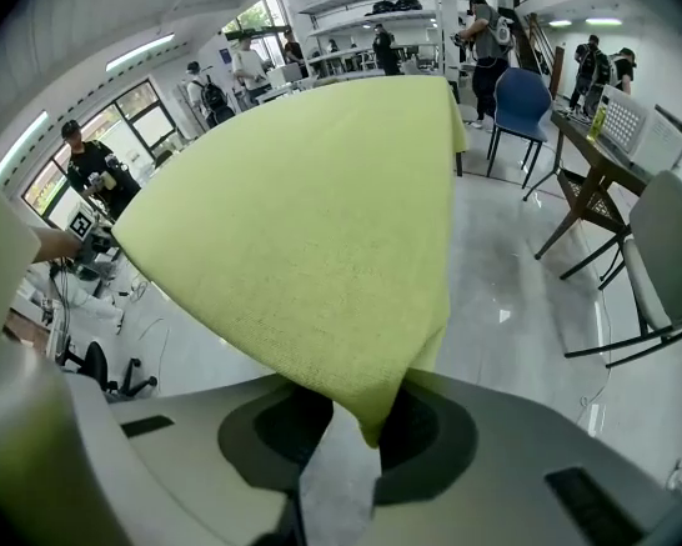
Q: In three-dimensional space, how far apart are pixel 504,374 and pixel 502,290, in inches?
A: approximately 21.1 inches
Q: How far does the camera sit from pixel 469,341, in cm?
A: approximately 96.1 centimetres
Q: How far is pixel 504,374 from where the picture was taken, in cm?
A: approximately 80.7 centimetres
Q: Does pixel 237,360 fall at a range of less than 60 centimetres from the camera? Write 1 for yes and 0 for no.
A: 0
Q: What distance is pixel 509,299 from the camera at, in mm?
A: approximately 997 millimetres
